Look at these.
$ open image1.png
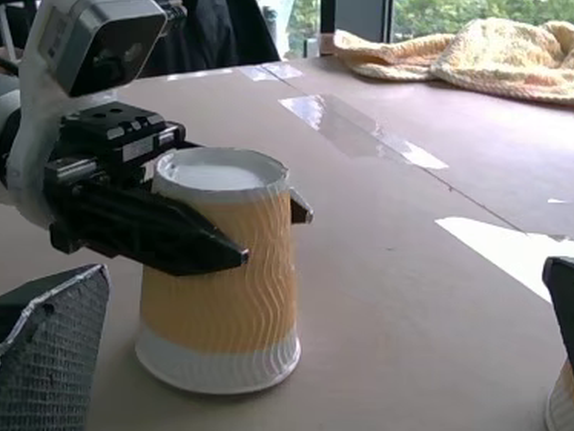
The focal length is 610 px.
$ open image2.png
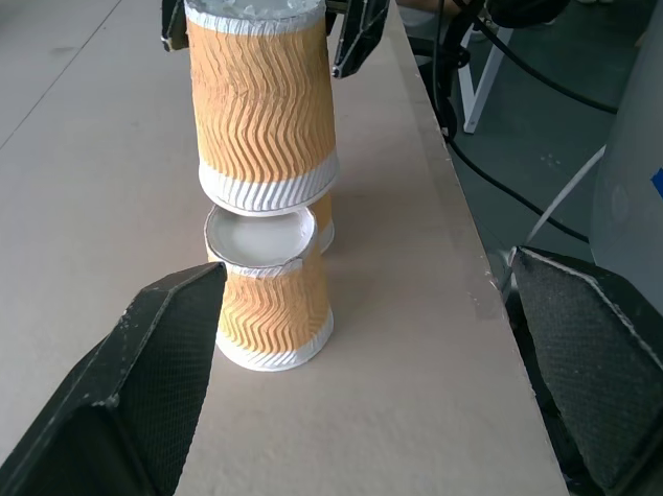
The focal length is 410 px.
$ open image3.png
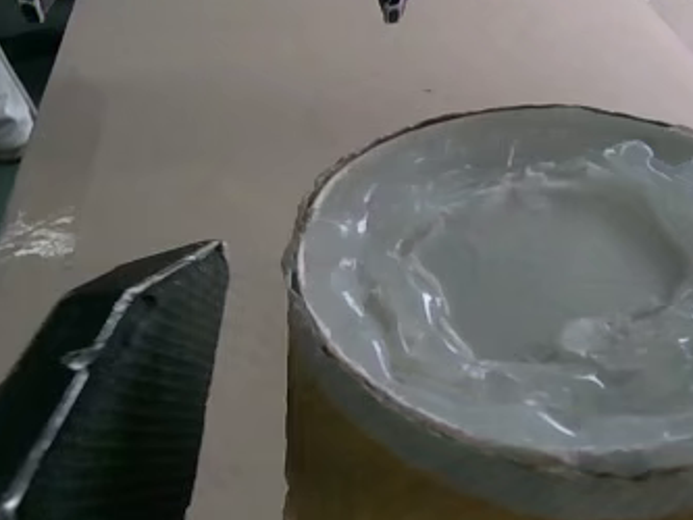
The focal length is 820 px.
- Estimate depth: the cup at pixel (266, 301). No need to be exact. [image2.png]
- 19 cm
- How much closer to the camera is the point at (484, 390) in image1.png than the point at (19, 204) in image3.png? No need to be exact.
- 12 cm
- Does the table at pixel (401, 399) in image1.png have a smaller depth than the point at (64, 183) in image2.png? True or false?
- true
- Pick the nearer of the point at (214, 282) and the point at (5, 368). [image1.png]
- the point at (5, 368)
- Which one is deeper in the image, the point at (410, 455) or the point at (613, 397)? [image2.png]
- the point at (410, 455)
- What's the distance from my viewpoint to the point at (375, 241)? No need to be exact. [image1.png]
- 36 cm
